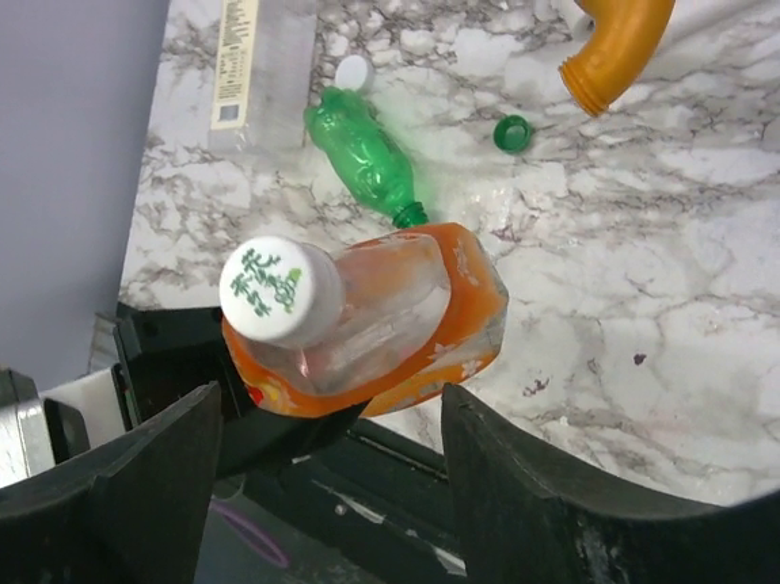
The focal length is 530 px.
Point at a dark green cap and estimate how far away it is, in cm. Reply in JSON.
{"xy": [512, 132], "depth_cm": 44.6}
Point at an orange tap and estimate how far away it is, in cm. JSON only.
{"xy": [619, 48], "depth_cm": 14.9}
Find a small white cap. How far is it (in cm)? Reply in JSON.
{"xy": [352, 73], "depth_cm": 53.3}
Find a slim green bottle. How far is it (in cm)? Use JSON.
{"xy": [366, 157], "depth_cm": 47.7}
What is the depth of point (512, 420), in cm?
46.4
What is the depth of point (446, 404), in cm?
13.7
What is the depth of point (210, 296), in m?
0.663
